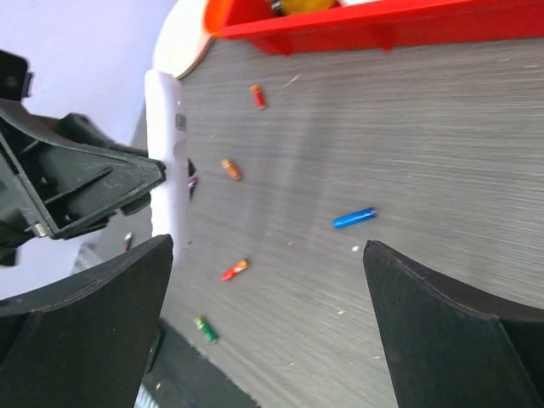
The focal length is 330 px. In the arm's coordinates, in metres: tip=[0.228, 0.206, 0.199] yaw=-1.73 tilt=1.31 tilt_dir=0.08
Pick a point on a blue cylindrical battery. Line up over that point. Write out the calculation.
Blue cylindrical battery: at (365, 214)
Spot straight below the gripper: (414, 281)
Offset right in the image ≈ -0.031 m
Offset up in the image ≈ 0.062 m
Image right, in the arm's axes = (cos(yaw), sin(yaw)) = (cos(-1.73), sin(-1.73)) = (-0.159, -0.987)
Image up, in the arm's axes = (-sin(yaw), cos(yaw)) = (0.987, -0.159)
Move = offset right × image right + offset up × image up = -0.031 × (-0.159, -0.987) + 0.062 × (0.987, -0.159) = (0.066, 0.021) m
Target = tip + move = (0.228, 0.206) + (0.066, 0.021) = (0.294, 0.227) m
Length of the move = √(0.066² + 0.021²) = 0.069 m
Lined up to begin with (within 0.02 m)? 0.069 ≥ 0.02, so no
